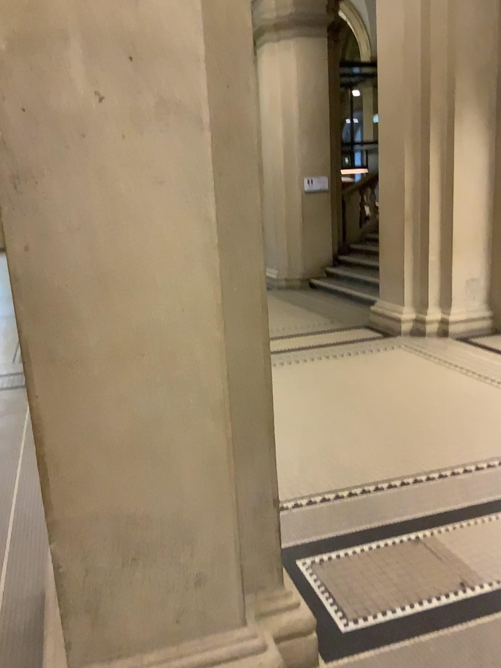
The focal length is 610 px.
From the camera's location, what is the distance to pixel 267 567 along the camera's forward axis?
2.10 m

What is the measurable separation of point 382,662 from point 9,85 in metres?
2.10

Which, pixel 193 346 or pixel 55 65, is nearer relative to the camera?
pixel 55 65

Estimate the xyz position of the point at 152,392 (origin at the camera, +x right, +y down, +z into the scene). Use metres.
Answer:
(-0.27, 0.16, 1.69)

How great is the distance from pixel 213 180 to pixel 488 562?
201cm

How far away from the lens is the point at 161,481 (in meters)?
1.75

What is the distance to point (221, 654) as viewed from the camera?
1.88 metres

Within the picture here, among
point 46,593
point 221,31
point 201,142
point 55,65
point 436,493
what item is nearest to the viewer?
point 55,65

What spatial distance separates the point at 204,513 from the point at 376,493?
5.57 feet

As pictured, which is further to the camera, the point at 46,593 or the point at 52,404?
the point at 46,593

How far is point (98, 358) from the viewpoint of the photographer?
1630 millimetres

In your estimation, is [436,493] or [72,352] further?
[436,493]

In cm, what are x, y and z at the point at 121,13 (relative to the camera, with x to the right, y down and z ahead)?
(-31, -78, 148)

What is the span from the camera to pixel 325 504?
317cm

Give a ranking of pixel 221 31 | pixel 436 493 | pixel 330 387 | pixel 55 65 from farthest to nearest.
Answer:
pixel 330 387, pixel 436 493, pixel 221 31, pixel 55 65

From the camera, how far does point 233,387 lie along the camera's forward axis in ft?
6.13

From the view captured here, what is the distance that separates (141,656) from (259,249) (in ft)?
4.15

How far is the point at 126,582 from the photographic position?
5.83ft

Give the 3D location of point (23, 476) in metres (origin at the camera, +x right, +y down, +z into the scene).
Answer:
(-1.38, 0.86, 3.73)

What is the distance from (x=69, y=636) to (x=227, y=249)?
1203 millimetres

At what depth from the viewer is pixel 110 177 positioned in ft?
5.07

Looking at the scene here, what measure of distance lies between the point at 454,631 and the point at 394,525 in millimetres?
725

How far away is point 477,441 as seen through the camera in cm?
389
